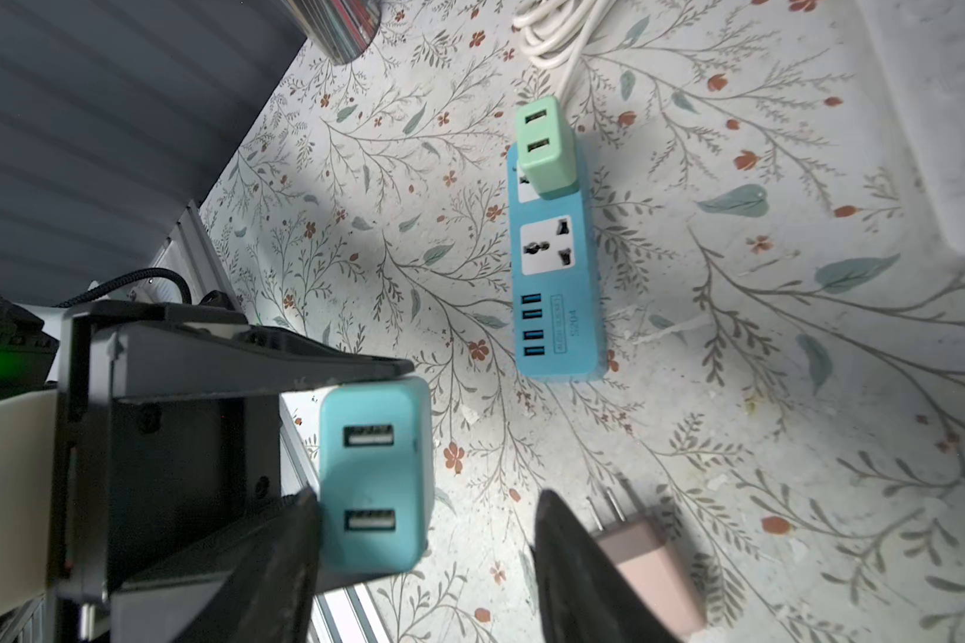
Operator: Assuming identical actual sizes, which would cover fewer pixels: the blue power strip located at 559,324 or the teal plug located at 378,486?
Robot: the blue power strip
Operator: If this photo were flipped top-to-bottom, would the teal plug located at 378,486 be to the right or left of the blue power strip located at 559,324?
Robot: left
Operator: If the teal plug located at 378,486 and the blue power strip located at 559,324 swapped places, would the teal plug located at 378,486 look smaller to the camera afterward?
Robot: yes
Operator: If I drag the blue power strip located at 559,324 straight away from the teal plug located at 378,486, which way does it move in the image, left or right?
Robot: right
